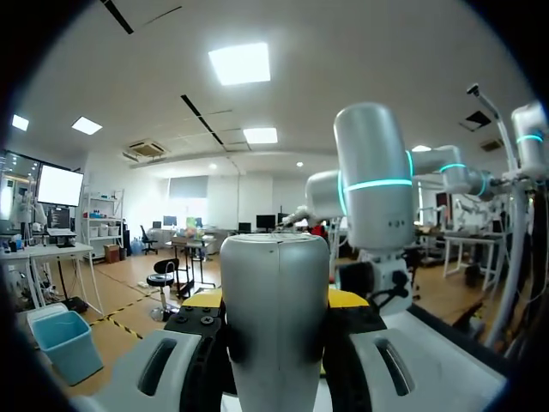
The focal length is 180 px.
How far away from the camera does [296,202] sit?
4.851m

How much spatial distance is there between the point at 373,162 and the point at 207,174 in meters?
5.425

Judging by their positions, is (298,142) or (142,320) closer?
(142,320)

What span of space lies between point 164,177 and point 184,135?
2914 millimetres

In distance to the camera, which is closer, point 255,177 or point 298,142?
point 298,142

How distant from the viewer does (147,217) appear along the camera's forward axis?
14.574 feet

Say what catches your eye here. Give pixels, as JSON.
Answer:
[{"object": "probe", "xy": [274, 318]}]

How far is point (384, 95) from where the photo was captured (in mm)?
1736

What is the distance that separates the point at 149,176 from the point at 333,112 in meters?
5.283

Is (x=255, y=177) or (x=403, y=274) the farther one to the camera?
(x=255, y=177)

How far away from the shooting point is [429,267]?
278.1 centimetres

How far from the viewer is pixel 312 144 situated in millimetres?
3621

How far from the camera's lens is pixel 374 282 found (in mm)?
183

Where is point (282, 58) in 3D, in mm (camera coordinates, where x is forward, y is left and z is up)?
(1364, -40, 1569)

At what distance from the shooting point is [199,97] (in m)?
1.888

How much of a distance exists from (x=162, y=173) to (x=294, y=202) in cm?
411.9

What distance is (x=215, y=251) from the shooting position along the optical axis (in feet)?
16.007

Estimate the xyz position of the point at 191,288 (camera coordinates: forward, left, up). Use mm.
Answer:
(2226, 1244, -1094)
